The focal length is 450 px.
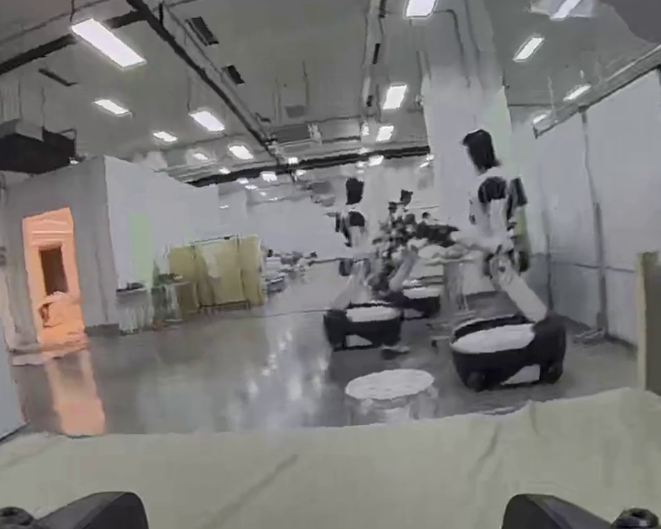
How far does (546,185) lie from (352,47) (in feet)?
18.492

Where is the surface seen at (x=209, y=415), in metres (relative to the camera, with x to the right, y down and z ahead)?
(-0.796, 0.978, 2.746)

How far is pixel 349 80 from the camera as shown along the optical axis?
8783mm

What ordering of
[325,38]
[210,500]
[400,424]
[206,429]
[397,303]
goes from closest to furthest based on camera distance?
[210,500] → [400,424] → [206,429] → [397,303] → [325,38]

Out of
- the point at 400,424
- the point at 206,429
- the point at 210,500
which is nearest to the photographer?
the point at 210,500

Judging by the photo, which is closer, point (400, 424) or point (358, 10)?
point (400, 424)

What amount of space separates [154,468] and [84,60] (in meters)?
8.307

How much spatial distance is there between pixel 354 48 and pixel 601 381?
7.704m

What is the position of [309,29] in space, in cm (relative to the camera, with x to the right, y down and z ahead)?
(-36.5, -425.9, 743.4)

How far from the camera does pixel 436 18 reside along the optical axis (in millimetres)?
5791

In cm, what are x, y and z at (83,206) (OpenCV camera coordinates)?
(-415.6, -103.9, 680.7)

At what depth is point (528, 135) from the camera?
4179mm

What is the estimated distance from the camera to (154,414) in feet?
9.354

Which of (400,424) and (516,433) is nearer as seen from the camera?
(516,433)

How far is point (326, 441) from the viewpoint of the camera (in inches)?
41.88

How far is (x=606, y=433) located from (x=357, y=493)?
1.908 ft

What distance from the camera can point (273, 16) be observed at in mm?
6846

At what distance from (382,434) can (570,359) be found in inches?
91.78

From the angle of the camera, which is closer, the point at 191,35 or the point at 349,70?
the point at 191,35

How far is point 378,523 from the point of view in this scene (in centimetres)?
67.4

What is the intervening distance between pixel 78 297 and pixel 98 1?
4815 millimetres

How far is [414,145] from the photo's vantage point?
8.387 meters

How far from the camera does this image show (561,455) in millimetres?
797
